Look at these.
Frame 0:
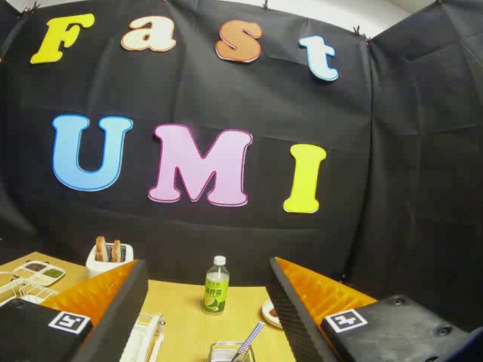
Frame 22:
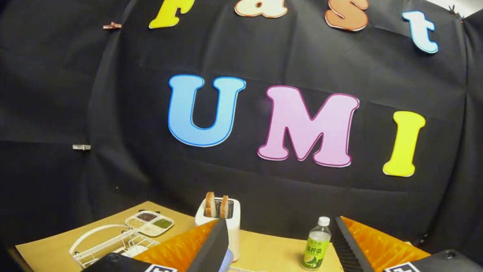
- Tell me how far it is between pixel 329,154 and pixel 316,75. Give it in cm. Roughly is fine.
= 35
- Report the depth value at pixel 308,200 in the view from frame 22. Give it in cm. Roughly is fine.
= 78
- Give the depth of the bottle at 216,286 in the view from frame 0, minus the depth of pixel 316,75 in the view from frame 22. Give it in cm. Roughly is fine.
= -19
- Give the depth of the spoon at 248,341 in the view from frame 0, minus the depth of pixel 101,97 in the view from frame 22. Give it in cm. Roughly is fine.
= -62
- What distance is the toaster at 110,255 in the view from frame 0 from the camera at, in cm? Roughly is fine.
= 59
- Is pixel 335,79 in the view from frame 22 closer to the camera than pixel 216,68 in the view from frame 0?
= yes
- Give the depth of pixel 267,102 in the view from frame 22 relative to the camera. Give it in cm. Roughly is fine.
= 80
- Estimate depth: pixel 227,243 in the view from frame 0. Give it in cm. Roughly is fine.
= 89
